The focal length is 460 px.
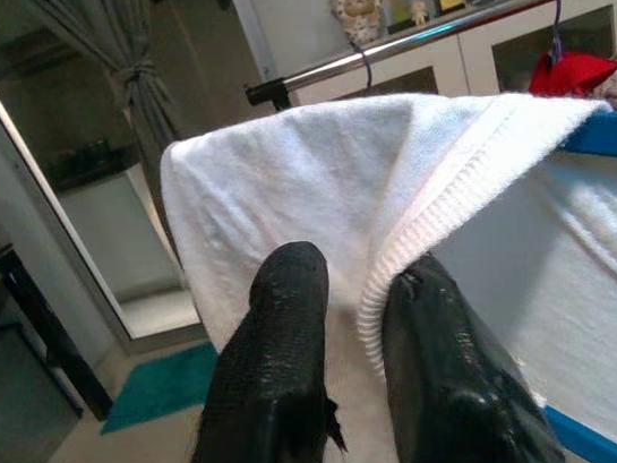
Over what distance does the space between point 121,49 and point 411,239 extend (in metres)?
1.266

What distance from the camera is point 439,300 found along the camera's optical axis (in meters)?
0.069

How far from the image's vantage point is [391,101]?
10.0 cm

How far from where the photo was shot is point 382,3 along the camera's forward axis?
3.781 feet

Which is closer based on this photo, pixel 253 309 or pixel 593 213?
pixel 253 309

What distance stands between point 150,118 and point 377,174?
1203 millimetres

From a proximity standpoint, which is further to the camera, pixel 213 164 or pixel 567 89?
pixel 567 89

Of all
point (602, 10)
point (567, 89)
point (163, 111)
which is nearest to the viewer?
point (567, 89)

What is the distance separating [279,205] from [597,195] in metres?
0.078

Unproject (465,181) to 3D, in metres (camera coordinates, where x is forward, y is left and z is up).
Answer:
(0.078, -0.027, 0.009)

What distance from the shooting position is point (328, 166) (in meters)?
0.113

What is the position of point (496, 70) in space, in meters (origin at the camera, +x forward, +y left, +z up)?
(0.924, -0.381, 0.326)

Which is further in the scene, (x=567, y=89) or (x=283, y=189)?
(x=567, y=89)

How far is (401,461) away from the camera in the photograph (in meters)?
0.065

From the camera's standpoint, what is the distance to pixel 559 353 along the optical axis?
0.386 ft

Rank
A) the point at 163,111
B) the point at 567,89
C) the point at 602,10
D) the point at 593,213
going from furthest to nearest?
the point at 163,111, the point at 602,10, the point at 567,89, the point at 593,213

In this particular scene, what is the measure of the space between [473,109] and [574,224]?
44 millimetres

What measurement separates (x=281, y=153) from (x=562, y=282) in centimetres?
7.8

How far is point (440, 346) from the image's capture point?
63mm

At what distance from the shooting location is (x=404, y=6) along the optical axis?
1129mm

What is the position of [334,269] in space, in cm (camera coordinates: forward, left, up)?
(11.0, -0.6, -0.9)

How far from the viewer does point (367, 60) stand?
60.6 centimetres

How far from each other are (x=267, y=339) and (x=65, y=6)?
1336 millimetres
